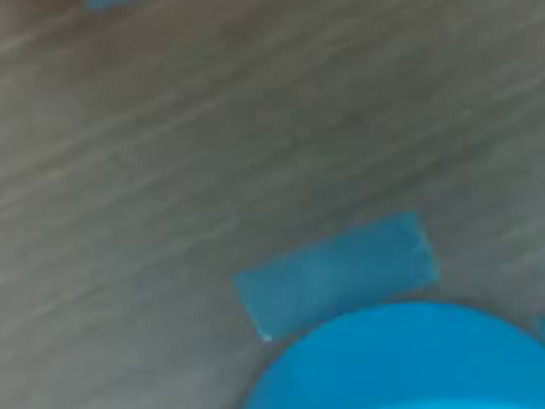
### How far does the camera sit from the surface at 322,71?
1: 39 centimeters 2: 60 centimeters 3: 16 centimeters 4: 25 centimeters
4

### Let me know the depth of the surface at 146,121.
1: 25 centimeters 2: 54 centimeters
1

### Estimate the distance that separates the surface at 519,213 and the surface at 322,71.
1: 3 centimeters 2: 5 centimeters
2

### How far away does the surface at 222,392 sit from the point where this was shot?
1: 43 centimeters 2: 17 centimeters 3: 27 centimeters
3

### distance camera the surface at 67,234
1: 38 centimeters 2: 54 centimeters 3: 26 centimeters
3

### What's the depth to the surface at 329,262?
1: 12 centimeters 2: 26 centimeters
2

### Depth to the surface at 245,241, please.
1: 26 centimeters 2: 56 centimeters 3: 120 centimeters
1

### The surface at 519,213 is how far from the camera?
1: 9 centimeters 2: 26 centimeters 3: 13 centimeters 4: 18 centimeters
2

